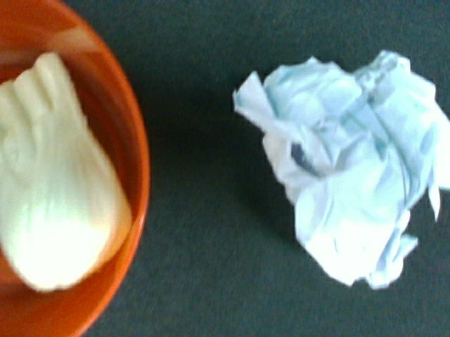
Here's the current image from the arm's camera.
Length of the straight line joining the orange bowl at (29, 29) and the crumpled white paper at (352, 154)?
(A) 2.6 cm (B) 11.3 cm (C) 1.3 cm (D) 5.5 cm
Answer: B
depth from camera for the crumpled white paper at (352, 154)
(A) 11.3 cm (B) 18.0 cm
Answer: A
